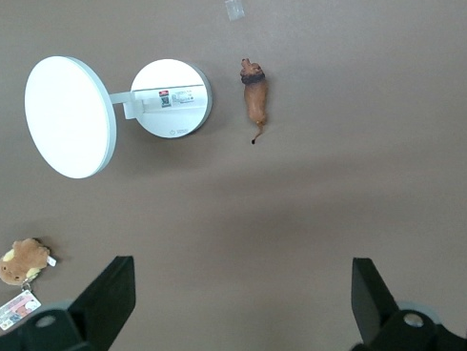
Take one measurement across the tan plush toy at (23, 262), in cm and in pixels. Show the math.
Physical size ≈ 5.9 cm
Edges: (11, 249), (35, 276)
Size in pixels = √((35 - 11)² + (276 - 249)²) = 36 px
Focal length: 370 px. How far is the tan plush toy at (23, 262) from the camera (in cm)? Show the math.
Distance = focal length · physical size / size in pixels = 370 · 5.9 / 36 = 60.6 cm
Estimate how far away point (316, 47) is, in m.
0.557
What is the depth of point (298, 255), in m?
0.602
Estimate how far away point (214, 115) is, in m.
0.580
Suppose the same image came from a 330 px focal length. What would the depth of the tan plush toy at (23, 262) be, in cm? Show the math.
Distance = focal length · physical size / size in pixels = 330 · 5.9 / 36 = 54.1 cm
